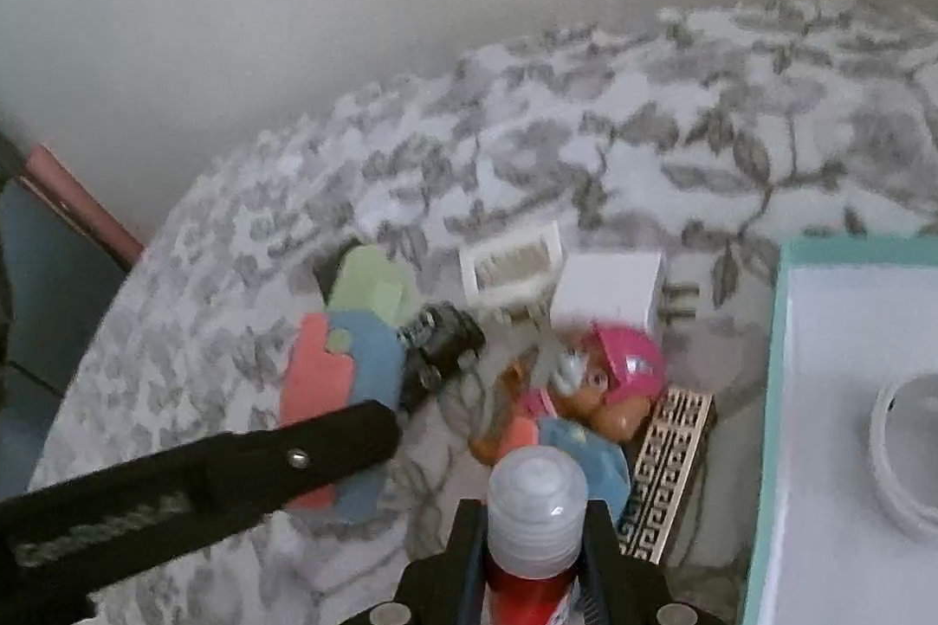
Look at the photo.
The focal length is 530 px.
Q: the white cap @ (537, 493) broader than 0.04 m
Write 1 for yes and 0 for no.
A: 0
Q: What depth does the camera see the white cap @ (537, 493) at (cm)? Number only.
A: 9.5
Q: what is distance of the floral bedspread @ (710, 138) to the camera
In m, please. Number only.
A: 0.256
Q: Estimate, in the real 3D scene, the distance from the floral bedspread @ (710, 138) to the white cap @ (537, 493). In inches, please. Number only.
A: 9.5
